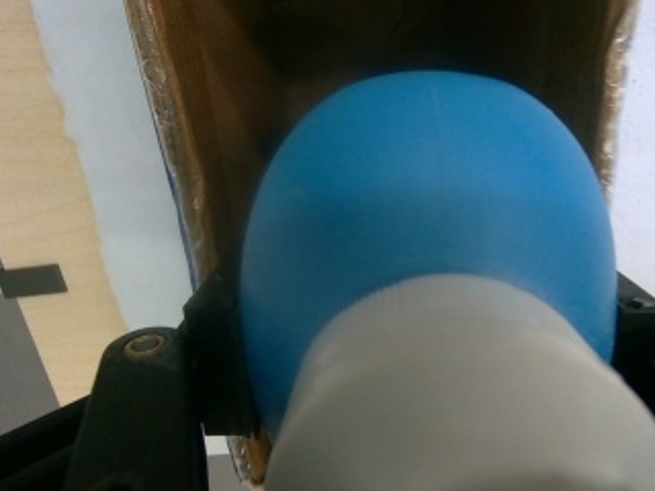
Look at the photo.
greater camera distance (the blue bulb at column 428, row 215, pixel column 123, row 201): pixel column 123, row 201
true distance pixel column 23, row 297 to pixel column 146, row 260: 10.7 centimeters
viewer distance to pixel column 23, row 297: 33.0 centimeters
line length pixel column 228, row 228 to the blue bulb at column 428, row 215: 5.9 centimeters
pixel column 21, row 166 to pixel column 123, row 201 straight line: 7.2 centimeters
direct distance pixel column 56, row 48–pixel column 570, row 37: 26.5 centimeters
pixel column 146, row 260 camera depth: 29.6 centimeters
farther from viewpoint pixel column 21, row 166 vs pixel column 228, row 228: pixel column 21, row 166
